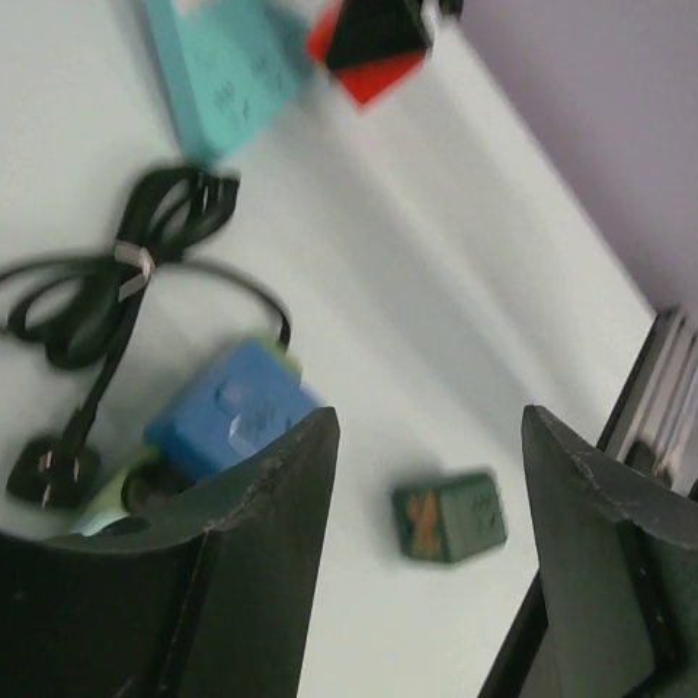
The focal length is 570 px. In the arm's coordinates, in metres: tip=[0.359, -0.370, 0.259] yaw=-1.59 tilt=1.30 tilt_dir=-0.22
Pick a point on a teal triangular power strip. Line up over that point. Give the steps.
Teal triangular power strip: pixel (233, 66)
Going straight down, the gripper lands at: (186, 497)
Gap right in the image ~ -0.021 m (as if seen from straight overhead; perspective puts the point's pixel right of the landing spot)
Gap up in the image ~ 0.282 m
Image right, in the arm's axes = (cos(yaw), sin(yaw)) = (cos(-1.59), sin(-1.59)) = (-0.019, -1.000)
Image up, in the arm's axes = (-sin(yaw), cos(yaw)) = (1.000, -0.019)
Move = gap right * image right + gap up * image up = -0.021 * (-0.019, -1.000) + 0.282 * (1.000, -0.019) = (0.282, 0.016) m
New position = tip + move = (0.359, -0.370) + (0.282, 0.016) = (0.641, -0.354) m
Distance to move = sqrt(0.282**2 + 0.016**2) = 0.282 m
Lined up before the move (within 0.02 m)? 0.282 >= 0.02, so no
